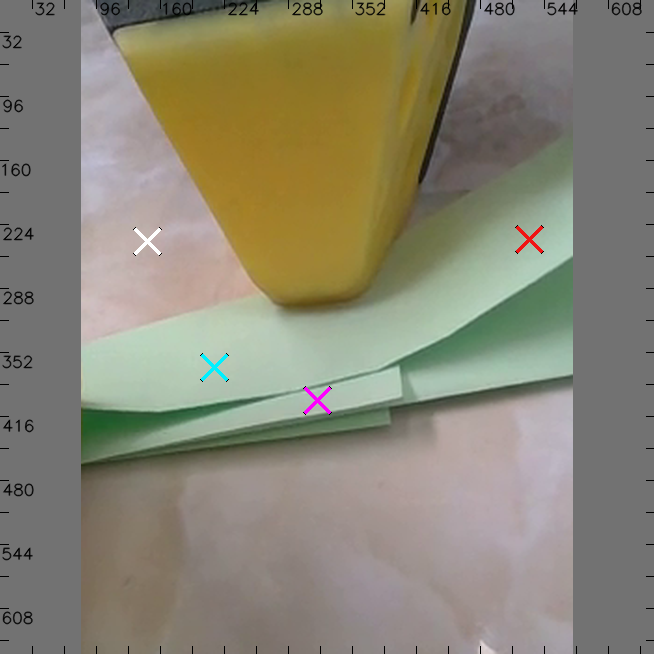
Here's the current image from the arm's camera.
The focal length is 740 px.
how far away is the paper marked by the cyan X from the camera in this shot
I'd estimate 10 centimeters.

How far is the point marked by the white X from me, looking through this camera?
About 14 centimeters from the camera.

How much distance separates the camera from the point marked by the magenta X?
Around 9 centimeters.

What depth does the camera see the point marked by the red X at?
It's about 10 centimeters away.

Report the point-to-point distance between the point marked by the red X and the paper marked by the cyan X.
About 5 centimeters apart.

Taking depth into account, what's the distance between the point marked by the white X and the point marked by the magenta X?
About 6 centimeters apart.

